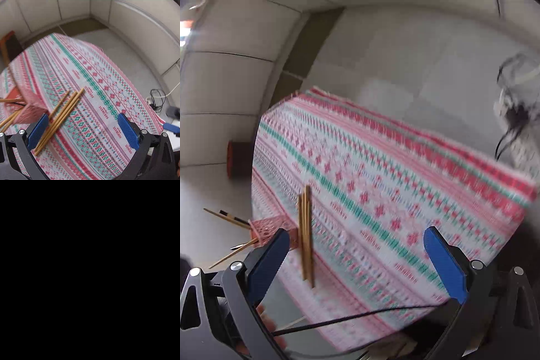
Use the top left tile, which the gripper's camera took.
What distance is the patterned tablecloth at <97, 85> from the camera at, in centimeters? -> It's 25.4 centimeters away.
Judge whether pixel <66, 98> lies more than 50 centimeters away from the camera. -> no
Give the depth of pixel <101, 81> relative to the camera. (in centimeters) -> The camera is 25.9 centimeters from pixel <101, 81>.
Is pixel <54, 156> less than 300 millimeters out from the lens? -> yes
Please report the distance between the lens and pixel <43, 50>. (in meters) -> Looks like 0.297 meters.
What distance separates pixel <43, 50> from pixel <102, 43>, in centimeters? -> Close to 55.1 centimeters.
